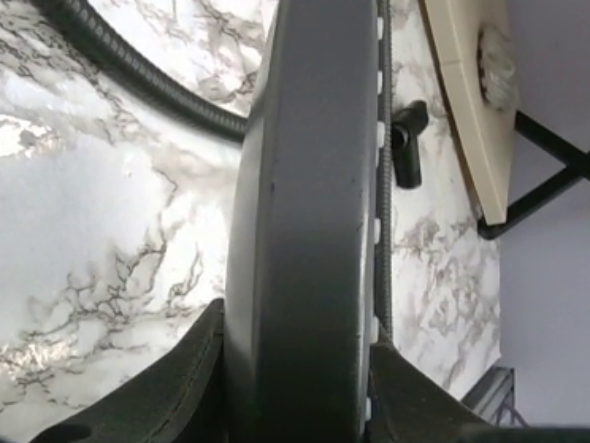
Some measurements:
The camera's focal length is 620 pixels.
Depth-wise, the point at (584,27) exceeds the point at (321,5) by 76.0 cm.
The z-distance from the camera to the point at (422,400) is 8.8 cm.
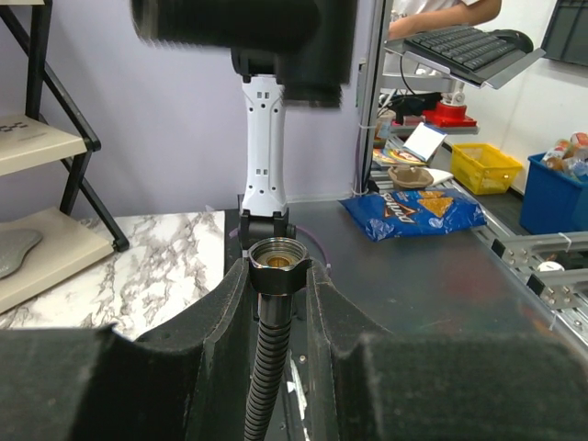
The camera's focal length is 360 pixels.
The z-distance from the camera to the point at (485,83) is 53.1 cm.
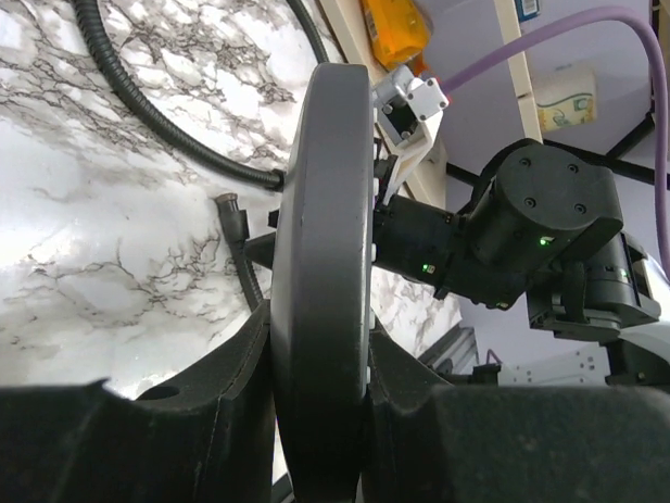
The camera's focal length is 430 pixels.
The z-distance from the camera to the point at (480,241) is 25.7 cm.
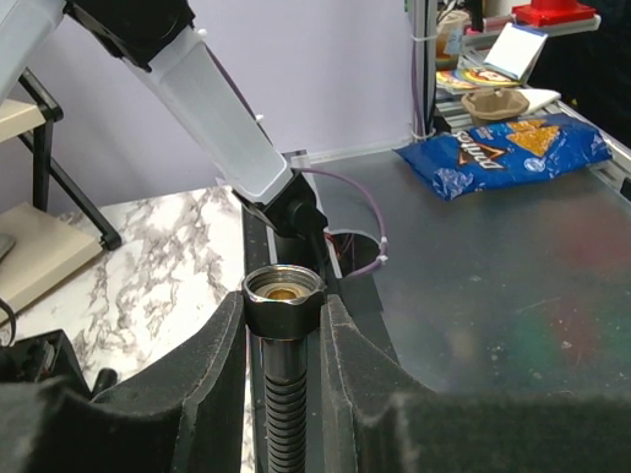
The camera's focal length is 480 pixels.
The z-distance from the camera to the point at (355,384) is 8.3 cm.
